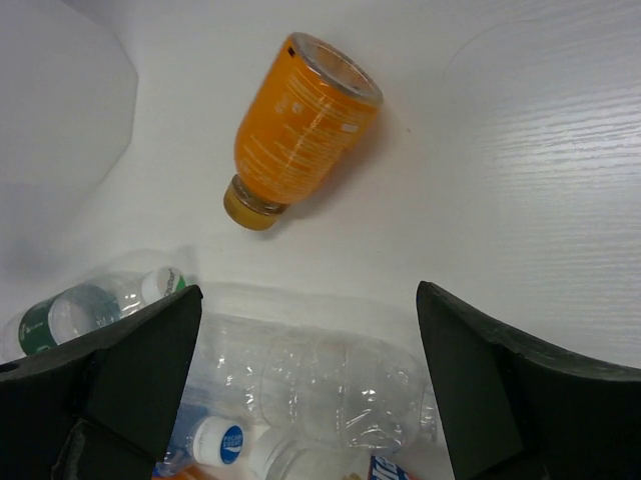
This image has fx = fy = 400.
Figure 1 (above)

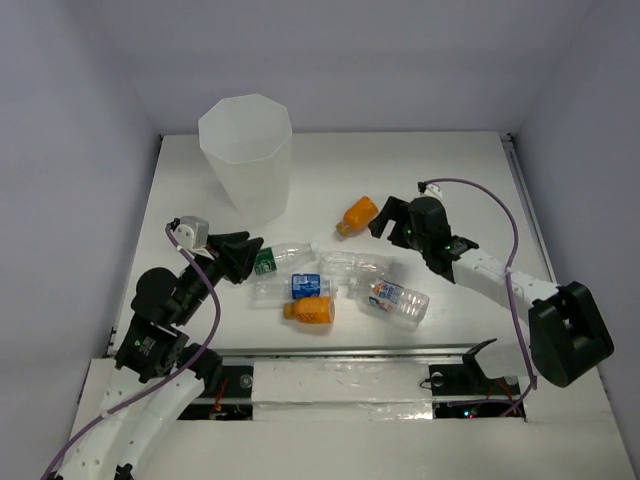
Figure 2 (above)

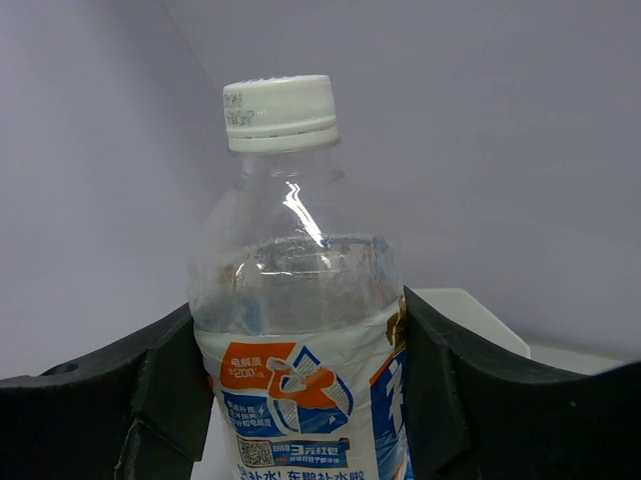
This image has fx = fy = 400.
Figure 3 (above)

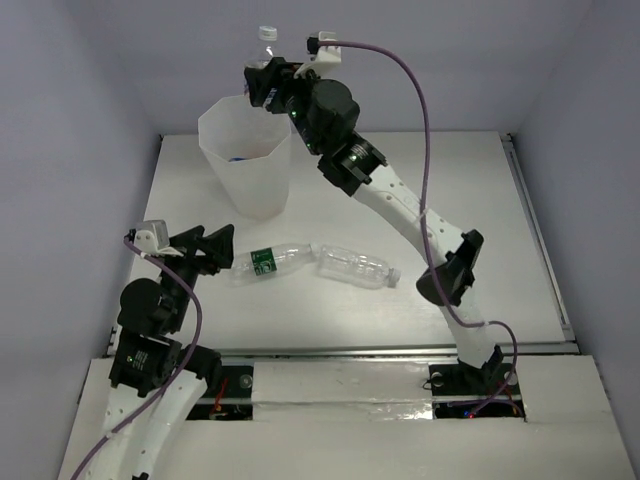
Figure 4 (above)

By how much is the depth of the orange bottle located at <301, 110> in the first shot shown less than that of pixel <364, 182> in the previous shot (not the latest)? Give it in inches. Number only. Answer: 15.2
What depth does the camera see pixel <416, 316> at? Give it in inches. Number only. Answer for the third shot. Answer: 4.3
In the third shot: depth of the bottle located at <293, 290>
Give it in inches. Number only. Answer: 3.9
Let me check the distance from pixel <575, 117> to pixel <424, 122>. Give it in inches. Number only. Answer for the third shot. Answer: 6.1
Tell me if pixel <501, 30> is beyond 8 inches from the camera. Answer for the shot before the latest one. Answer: Yes.
